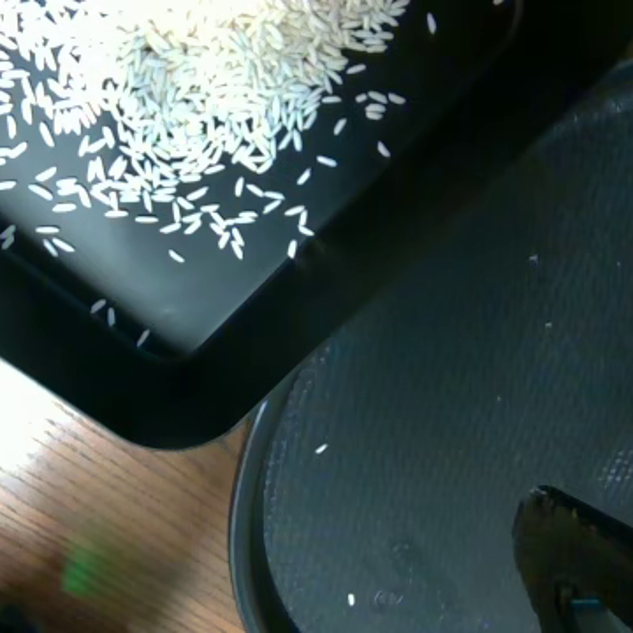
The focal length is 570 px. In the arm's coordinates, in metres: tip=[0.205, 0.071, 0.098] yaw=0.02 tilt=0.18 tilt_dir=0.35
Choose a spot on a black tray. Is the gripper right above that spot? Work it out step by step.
Black tray: pixel (487, 78)
Spot straight below the gripper: (194, 293)
Offset right in the picture: about 0.093 m
Offset up in the picture: about 0.068 m
Picture right, in the arm's axes = (cos(yaw), sin(yaw)) = (cos(0.02), sin(0.02)) = (1.000, 0.020)
Picture up, in the arm's axes = (-sin(yaw), cos(yaw)) = (-0.020, 1.000)
Move = offset right * picture right + offset up * picture up = 0.093 * (1.000, 0.020) + 0.068 * (-0.020, 1.000) = (0.092, 0.070) m
Goal = tip + move = (0.205, 0.071) + (0.092, 0.070) = (0.297, 0.141) m
Distance to move = sqrt(0.092^2 + 0.070^2) = 0.116 m
Lined up (within 0.02 m)? 0.116 >= 0.02, so no
